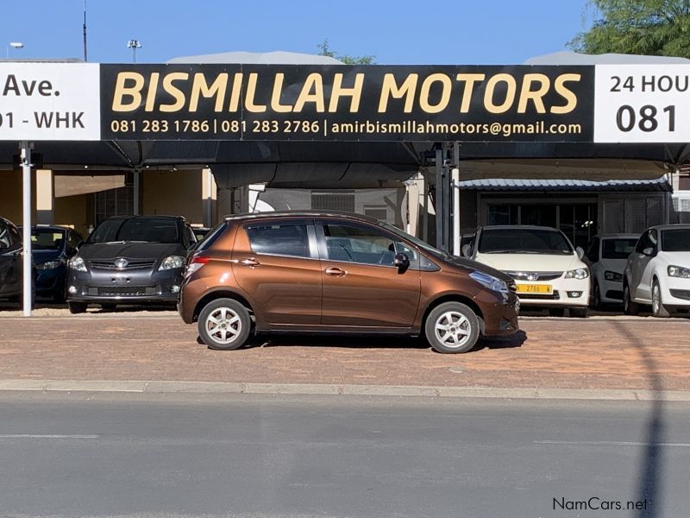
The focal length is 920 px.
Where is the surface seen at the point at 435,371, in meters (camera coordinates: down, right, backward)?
(1.25, 1.00, -10.20)

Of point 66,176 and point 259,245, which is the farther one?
point 66,176

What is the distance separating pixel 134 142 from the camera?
18672 mm

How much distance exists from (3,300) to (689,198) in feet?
66.0

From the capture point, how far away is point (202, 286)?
36.6ft

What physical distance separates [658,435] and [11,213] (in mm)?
23944

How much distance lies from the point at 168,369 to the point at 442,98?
6.35m

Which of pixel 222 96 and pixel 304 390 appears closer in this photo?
pixel 304 390

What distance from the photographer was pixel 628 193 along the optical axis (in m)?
28.4

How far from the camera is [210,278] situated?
36.5 ft

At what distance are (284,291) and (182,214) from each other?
16839 millimetres

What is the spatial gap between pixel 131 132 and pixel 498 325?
6.65 metres

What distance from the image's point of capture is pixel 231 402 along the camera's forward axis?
8.94 meters

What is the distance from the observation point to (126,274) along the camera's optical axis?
1462 centimetres

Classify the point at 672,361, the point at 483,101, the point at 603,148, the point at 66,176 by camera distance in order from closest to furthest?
the point at 672,361, the point at 483,101, the point at 603,148, the point at 66,176

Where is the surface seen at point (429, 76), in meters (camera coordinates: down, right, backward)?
(-2.79, 1.29, -14.05)

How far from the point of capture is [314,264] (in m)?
11.1

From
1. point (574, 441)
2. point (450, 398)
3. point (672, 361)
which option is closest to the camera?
point (574, 441)

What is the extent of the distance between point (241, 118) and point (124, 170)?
1001cm

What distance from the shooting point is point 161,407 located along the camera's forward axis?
872 centimetres

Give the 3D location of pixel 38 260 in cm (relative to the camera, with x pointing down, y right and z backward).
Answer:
(2, -568, -1703)

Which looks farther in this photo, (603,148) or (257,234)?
(603,148)

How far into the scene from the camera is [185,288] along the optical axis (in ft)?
37.0
